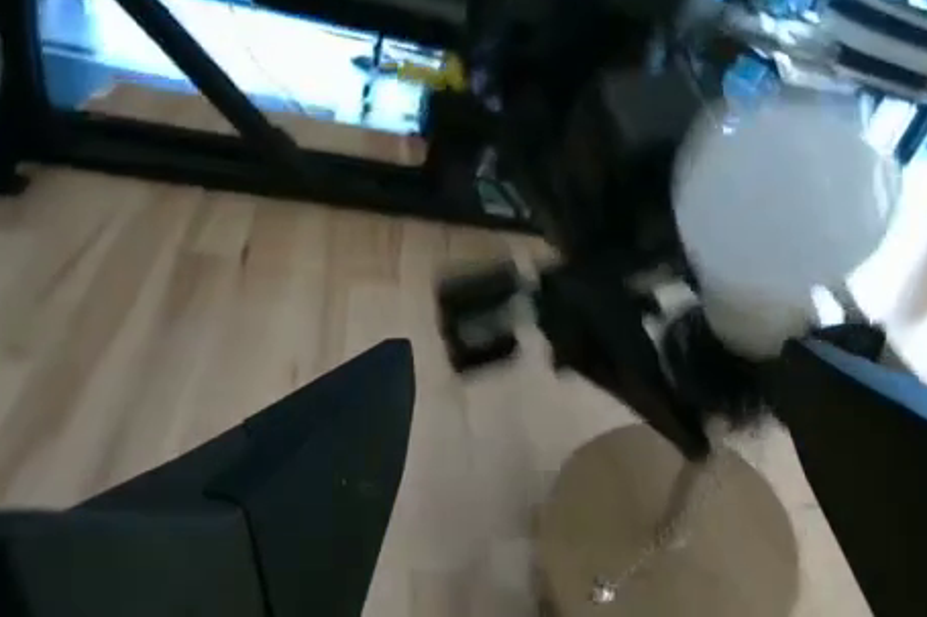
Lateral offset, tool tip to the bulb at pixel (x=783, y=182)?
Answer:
5.1 cm right
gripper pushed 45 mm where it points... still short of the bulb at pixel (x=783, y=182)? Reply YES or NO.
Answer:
YES
